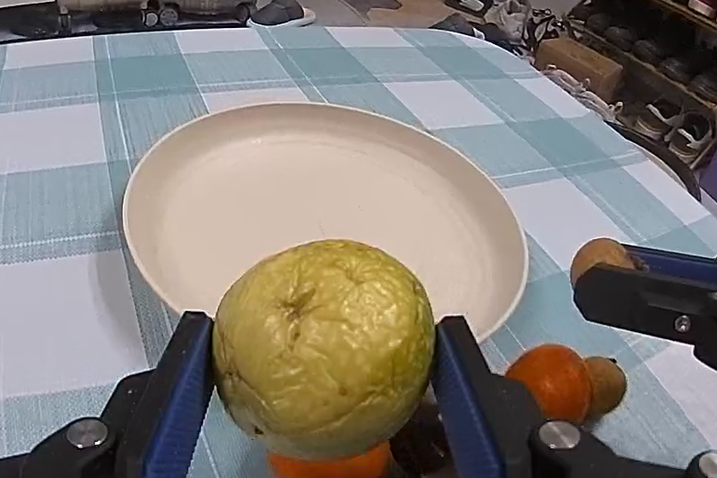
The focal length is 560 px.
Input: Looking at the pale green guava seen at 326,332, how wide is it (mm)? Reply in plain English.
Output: Edge to edge, the pale green guava seen at 326,332 spans 46 millimeters.
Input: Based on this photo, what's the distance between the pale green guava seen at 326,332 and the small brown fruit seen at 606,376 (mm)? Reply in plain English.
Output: The 3D distance between the pale green guava seen at 326,332 and the small brown fruit seen at 606,376 comes to 190 millimeters.
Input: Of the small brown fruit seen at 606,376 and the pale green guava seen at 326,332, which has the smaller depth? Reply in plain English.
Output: In the depth comparison of the small brown fruit seen at 606,376 and the pale green guava seen at 326,332, the closer one is the pale green guava.
